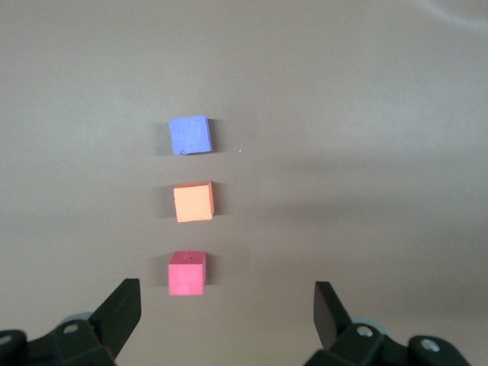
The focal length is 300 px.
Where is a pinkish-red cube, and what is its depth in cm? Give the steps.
Position in the image: (187, 264)
Edges: (187, 252), (187, 295)
Size in the image = 295 − 252 = 43 px
Real size ≈ 7.9 cm
Distance = focal length × real size / size in the image = 300 × 7.9 / 43 = 55.1 cm
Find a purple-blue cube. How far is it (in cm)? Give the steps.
Position in the image: (191, 133)
Edges: (171, 138), (209, 132)
Size in the image = √((209 − 171)² + (138 − 132)²) = 38 px
Real size ≈ 6.3 cm
Distance = focal length × real size / size in the image = 300 × 6.3 / 38 = 49.7 cm
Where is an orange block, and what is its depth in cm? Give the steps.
Position in the image: (194, 197)
Edges: (174, 203), (212, 200)
Size in the image = √((212 − 174)² + (203 − 200)²) = 38 px
Real size ≈ 6.5 cm
Distance = focal length × real size / size in the image = 300 × 6.5 / 38 = 51.3 cm
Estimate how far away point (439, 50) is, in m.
0.55
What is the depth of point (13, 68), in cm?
51.1
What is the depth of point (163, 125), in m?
0.54
